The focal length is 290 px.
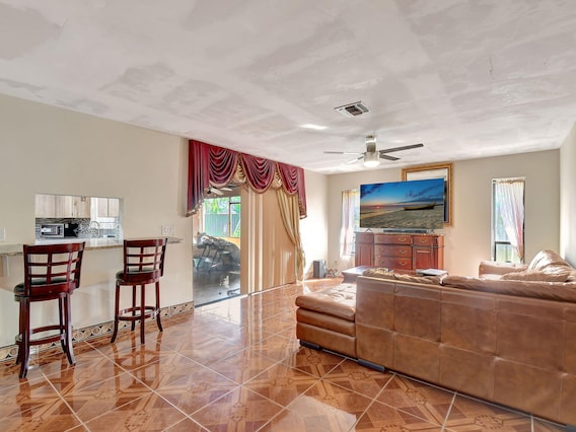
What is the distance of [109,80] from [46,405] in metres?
2.60

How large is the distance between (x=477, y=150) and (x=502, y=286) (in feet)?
11.7

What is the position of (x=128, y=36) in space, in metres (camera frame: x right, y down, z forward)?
(-1.04, -1.17, 1.94)

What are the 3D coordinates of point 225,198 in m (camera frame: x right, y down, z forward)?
(-1.58, -0.45, 7.53)

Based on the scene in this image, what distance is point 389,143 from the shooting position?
447cm

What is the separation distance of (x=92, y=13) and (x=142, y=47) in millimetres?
346

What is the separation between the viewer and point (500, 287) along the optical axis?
204cm

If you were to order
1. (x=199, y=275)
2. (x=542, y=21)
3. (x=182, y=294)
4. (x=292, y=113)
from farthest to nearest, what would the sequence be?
(x=199, y=275), (x=182, y=294), (x=292, y=113), (x=542, y=21)

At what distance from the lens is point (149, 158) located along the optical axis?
397cm

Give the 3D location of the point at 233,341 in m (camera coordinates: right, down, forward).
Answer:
(-0.60, 1.40, 3.29)

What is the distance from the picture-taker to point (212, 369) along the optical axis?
8.76 ft

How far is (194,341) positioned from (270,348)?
2.90 feet

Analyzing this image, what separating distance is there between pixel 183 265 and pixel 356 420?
125 inches

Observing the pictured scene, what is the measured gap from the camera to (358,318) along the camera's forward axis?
8.75ft

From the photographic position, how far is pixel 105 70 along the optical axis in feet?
7.92

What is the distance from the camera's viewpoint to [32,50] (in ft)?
7.04

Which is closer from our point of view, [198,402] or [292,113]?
[198,402]

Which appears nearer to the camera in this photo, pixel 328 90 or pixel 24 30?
pixel 24 30

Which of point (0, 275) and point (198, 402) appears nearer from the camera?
point (198, 402)

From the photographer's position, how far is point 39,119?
10.2 feet

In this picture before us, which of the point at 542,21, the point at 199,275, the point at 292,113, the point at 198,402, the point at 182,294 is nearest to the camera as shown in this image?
the point at 542,21

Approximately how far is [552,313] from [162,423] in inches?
104

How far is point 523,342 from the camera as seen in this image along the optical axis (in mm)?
1904
